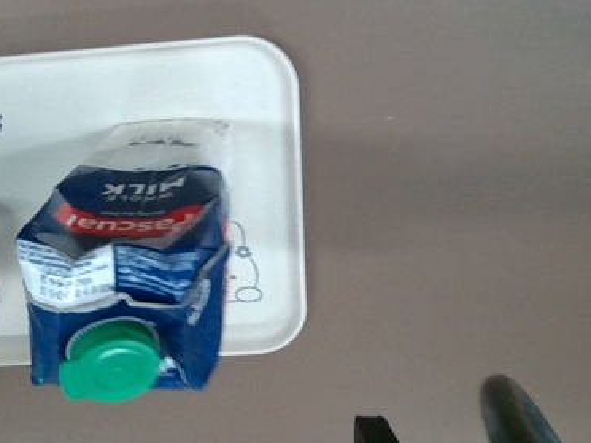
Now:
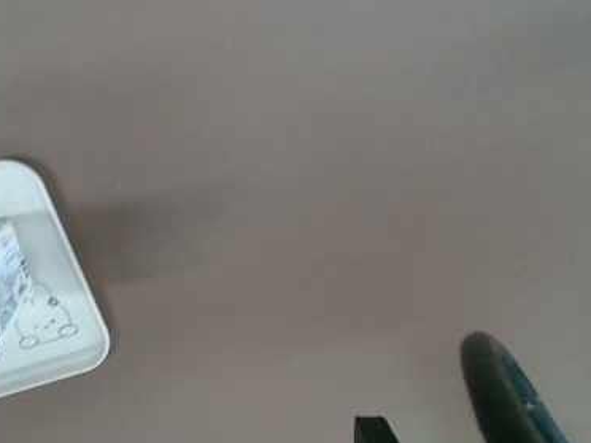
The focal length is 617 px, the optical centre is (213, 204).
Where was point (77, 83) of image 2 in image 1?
out of view
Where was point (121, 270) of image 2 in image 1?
[347, 232]
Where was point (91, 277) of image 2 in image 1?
[304, 230]
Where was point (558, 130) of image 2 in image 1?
out of view
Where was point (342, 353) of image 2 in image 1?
[583, 407]
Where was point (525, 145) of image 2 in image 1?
out of view
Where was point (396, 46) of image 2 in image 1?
out of view
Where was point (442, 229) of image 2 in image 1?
out of view
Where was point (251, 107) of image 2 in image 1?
out of view
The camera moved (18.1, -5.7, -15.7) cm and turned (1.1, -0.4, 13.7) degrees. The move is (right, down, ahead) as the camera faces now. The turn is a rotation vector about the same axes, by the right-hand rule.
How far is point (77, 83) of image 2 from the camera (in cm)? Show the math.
Same point in image 1: out of view, so can't triangulate
Depth by eye ≈ 51.1 cm
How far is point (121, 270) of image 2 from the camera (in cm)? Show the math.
Same point in image 1: (347, 232)
Lens distortion: small
Without the rotation = (347, 232) rotated by (-1.1, 0.4, -13.7) degrees = (356, 211)
Disparity in x = 356 - 121 = 235 px
Pixels from centre = 356 - 213 = 143 px
Depth = (focal length * move right - pixels from centre * move ahead) / disparity = (617 * 18.1 - 143 * (-15.7)) / 235 = (11167.7 - (-2245.1)) / 235 = 13412.8 / 235 = 57.1 cm
